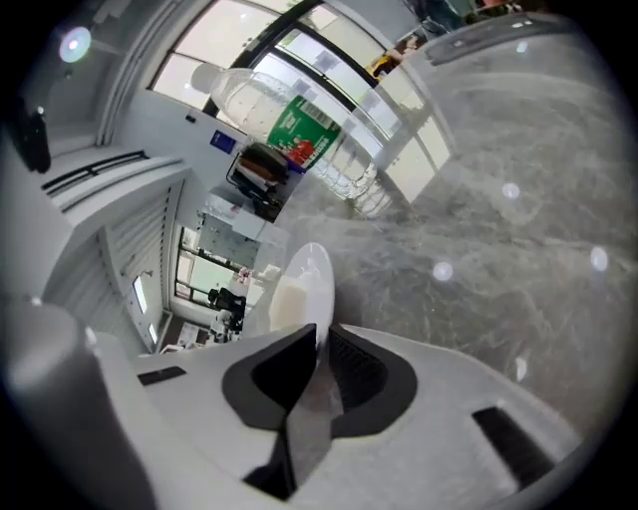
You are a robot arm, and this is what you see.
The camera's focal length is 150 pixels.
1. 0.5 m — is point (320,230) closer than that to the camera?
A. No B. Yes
B.
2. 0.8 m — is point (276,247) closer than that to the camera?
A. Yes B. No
A.
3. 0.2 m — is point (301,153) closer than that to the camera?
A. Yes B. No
A.
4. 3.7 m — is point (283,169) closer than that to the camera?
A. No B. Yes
B.
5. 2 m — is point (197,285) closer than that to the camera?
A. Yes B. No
B.
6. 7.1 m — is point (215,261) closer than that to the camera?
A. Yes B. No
A.
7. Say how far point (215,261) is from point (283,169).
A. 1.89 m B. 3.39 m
B.
